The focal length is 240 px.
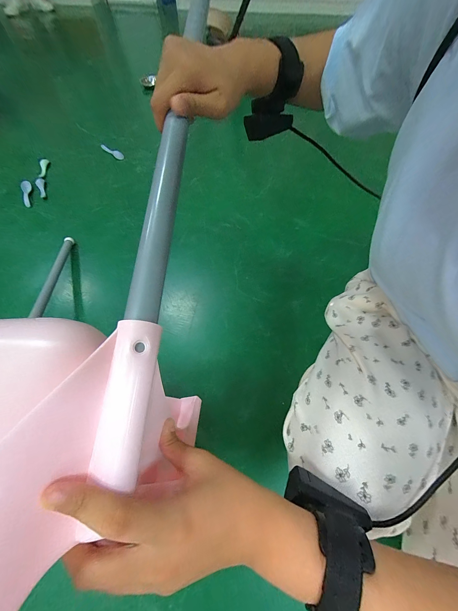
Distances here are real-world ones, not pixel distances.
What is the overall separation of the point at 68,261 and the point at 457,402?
1034mm

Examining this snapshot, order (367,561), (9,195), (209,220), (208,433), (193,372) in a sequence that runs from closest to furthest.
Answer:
(367,561) → (208,433) → (193,372) → (209,220) → (9,195)

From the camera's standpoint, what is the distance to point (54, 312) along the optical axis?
0.69 meters

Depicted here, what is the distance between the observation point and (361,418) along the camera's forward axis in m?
0.27

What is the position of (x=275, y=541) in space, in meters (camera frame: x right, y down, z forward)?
(0.033, 0.165, 0.168)

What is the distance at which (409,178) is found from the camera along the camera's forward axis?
0.21 m

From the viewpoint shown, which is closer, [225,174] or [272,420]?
[272,420]

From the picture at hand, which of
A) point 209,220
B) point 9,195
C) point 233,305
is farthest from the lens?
point 9,195

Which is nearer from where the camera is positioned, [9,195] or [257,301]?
[257,301]

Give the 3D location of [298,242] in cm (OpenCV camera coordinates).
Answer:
(25.5, -23.3, 87.9)

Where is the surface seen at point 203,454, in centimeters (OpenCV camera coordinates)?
(-2.1, 12.3, 19.7)

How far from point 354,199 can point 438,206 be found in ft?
3.09

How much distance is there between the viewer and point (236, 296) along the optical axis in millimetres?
748

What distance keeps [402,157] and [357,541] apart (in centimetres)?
31.7

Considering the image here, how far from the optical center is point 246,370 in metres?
0.63

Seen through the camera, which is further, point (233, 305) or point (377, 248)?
point (233, 305)

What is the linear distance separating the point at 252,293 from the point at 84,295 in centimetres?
52.4

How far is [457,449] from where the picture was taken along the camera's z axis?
329 millimetres

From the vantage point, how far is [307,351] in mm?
652

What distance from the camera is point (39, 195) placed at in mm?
1014

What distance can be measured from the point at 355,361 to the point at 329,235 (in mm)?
701

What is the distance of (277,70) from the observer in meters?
0.28

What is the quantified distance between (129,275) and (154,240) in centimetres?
65.6
